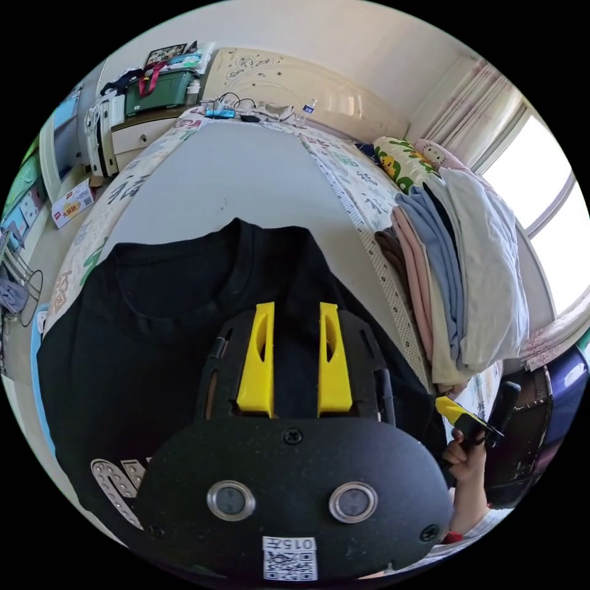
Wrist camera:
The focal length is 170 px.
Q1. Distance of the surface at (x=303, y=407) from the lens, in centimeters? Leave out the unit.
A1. 15.3

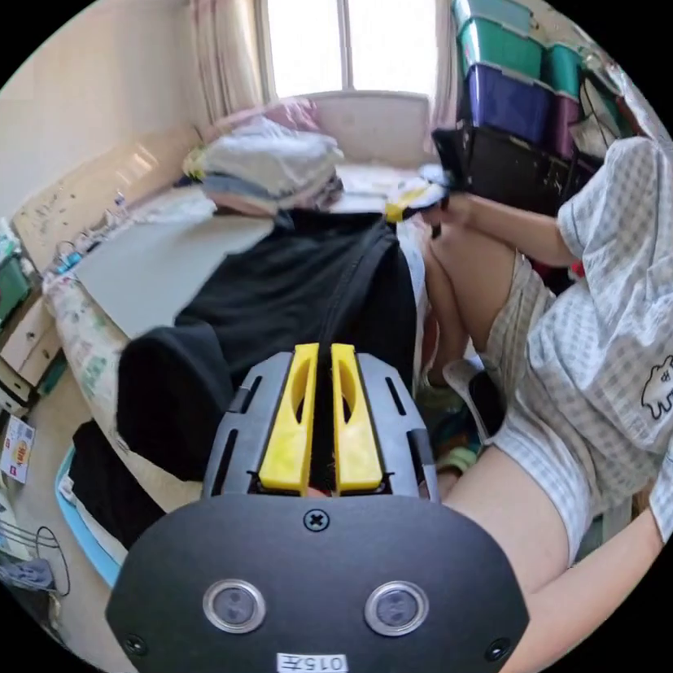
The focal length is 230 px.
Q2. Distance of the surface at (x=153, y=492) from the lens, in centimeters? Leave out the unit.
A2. 19.3

